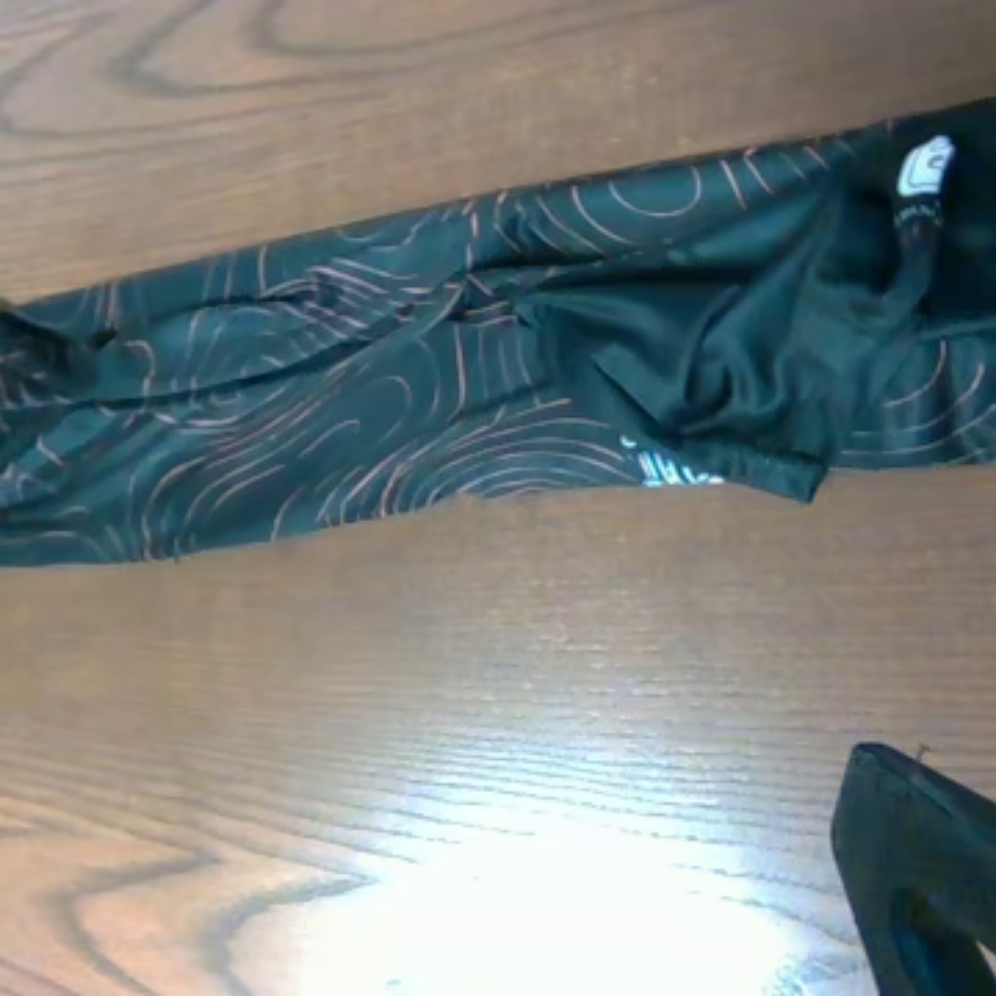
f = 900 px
**Question:** What's the offset between my fingertips and the fabric at (964, 286), per axis of my own frame? Tell me briefly.
**Answer:** 18.4 centimeters to the right, 1.3 centimeters up and 21.8 centimeters forward in the hand's frame.

**Question:** What's the offset between my fingertips and the white logo at (928, 161), per axis of my own frame? Tell me briefly.
**Answer:** 18.1 centimeters to the right, 4.8 centimeters up and 24.9 centimeters forward in the hand's frame.

